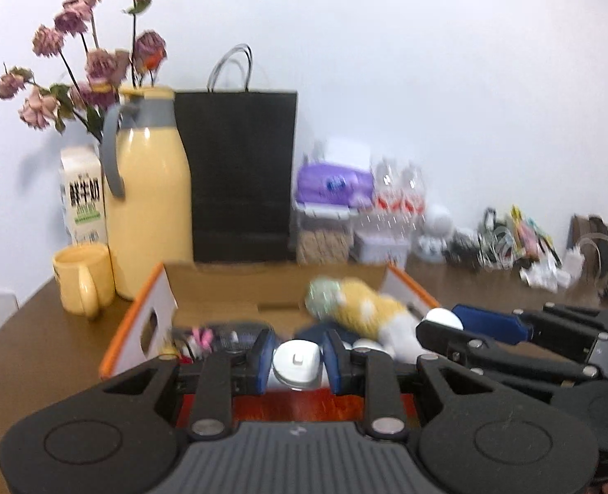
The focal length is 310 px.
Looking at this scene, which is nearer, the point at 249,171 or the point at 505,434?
the point at 505,434

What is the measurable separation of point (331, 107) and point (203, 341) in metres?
0.54

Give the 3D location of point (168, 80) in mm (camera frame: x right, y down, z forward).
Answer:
(-281, -354, 533)

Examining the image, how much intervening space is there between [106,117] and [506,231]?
885 mm

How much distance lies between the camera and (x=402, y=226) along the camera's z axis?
66.8 cm

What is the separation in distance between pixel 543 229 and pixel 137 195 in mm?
1118

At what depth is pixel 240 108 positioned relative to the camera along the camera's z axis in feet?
1.60

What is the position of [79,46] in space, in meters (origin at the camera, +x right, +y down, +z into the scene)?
(-0.514, -0.477, 0.452)

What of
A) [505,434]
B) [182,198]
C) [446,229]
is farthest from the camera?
[446,229]

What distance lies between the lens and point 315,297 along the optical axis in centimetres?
38.8

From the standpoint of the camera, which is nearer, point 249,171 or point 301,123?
point 249,171

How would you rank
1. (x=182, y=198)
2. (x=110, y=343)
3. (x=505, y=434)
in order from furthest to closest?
(x=182, y=198) → (x=110, y=343) → (x=505, y=434)

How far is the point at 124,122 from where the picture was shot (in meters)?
0.35

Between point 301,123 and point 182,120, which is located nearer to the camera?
point 182,120

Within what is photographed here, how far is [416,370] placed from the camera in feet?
0.30

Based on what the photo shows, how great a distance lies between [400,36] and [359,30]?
0.10 metres

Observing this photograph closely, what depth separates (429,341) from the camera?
0.544ft

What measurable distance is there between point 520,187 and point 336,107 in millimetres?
604

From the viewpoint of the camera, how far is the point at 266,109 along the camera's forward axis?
490mm

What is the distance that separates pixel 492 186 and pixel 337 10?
0.60m

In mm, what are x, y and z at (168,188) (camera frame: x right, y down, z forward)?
(-187, -82, 392)

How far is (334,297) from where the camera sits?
325 mm

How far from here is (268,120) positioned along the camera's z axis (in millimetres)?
496
